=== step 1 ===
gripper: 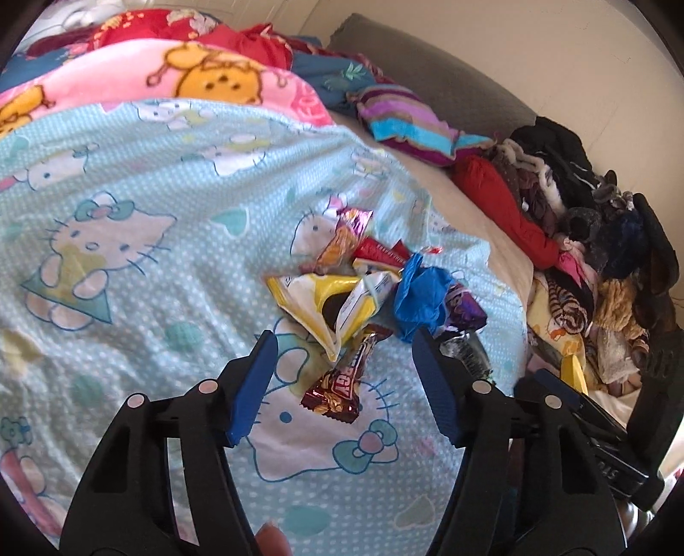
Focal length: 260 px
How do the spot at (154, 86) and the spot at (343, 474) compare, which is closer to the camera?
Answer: The spot at (343, 474) is nearer.
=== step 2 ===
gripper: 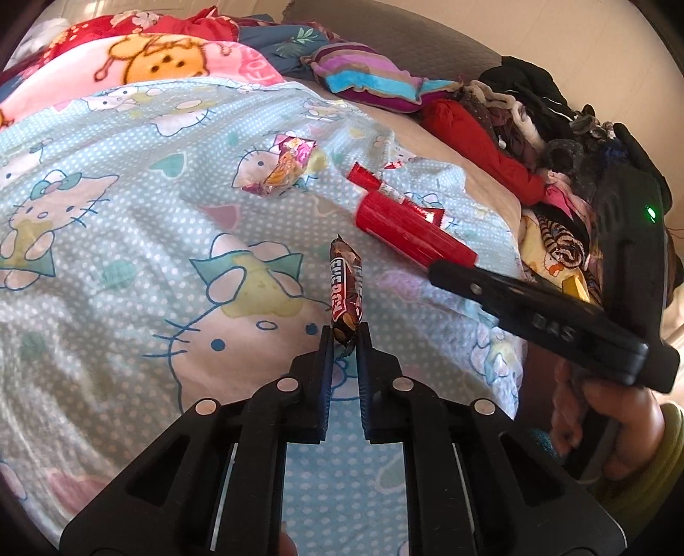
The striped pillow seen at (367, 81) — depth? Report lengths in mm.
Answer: It's roughly 563 millimeters from the lens.
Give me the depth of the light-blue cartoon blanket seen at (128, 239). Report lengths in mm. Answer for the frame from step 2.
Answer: Around 118 millimeters.
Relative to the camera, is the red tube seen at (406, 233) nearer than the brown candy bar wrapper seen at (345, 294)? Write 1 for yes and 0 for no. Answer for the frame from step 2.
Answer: 0
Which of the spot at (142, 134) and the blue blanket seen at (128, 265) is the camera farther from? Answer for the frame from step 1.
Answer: I think the spot at (142, 134).
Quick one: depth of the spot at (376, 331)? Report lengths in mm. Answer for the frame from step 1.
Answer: It's about 180 millimeters away.
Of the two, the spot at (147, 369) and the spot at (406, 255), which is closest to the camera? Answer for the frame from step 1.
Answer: The spot at (147, 369), I think.
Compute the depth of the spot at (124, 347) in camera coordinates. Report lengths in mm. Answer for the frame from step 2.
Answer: I'd say 87 millimeters.
